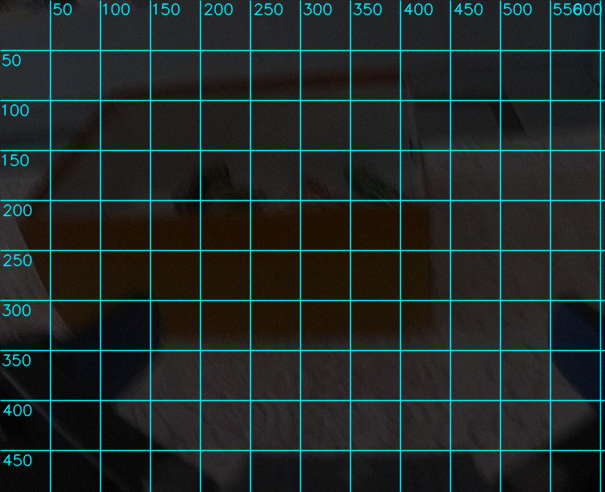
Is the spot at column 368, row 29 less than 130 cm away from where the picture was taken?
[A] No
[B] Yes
A
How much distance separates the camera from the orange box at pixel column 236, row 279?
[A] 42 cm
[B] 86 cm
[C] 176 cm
A
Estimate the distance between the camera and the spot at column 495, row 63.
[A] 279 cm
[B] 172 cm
B
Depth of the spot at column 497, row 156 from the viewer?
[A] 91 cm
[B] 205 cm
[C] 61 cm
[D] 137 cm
C
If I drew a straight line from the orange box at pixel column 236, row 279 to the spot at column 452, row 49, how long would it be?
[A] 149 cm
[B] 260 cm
A
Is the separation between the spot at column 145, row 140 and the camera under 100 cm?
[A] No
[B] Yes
B
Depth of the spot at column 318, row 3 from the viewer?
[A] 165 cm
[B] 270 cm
A
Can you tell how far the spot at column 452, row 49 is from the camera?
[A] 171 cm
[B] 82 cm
A
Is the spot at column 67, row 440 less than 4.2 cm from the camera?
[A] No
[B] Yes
A
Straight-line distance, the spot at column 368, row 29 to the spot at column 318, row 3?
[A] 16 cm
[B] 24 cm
A
